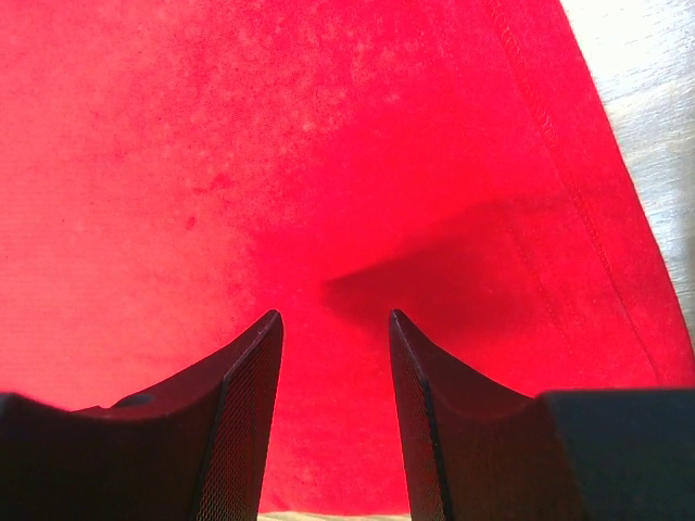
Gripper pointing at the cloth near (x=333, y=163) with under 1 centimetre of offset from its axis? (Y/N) N
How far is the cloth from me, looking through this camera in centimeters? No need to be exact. 15 centimetres
